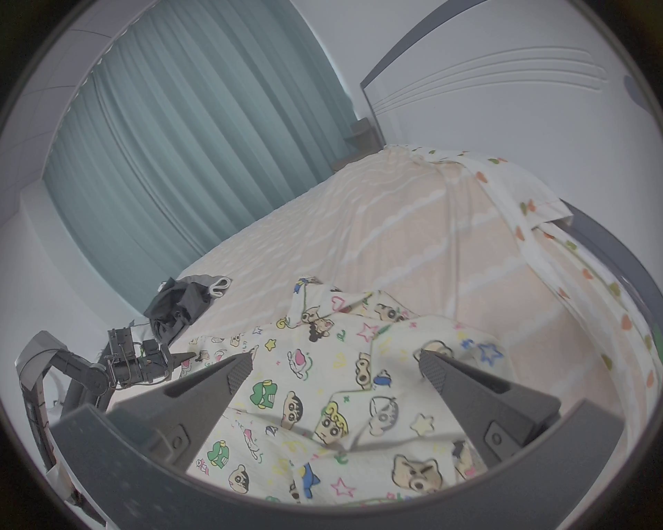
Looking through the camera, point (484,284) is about 0.176 meters away.
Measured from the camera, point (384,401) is 0.152 meters away.
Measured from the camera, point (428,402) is 0.133 meters away.
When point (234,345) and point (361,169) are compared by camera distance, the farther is point (361,169).
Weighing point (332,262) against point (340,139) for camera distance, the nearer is point (332,262).
